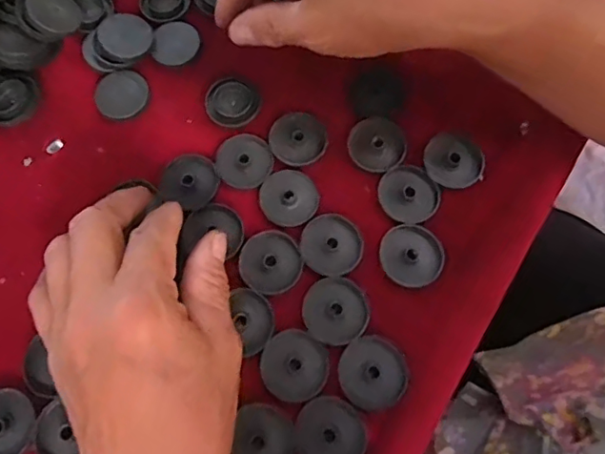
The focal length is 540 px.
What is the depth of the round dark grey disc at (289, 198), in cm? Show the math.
Edge pixels: (258, 198), (319, 198)
Actual span: about 3.5 cm
Span in the image = 319 - 258 = 61 px
Distance = focal length * actual span / span in the image = 540 * 3.5 / 61 = 31.0 cm
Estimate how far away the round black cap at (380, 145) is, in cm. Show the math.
Edge pixels: (347, 145), (406, 145)
Actual span: about 3.5 cm
Span in the image = 406 - 347 = 59 px
Distance = focal length * actual span / span in the image = 540 * 3.5 / 59 = 32.0 cm
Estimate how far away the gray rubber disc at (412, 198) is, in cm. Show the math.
Edge pixels: (376, 195), (440, 195)
Actual span: about 3.6 cm
Span in the image = 440 - 376 = 64 px
Distance = focal length * actual span / span in the image = 540 * 3.6 / 64 = 30.4 cm
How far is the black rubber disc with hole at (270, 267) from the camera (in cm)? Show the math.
Edge pixels: (270, 230), (270, 297)
Actual span: about 3.6 cm
Span in the image = 297 - 230 = 67 px
Distance = focal length * actual span / span in the image = 540 * 3.6 / 67 = 29.0 cm
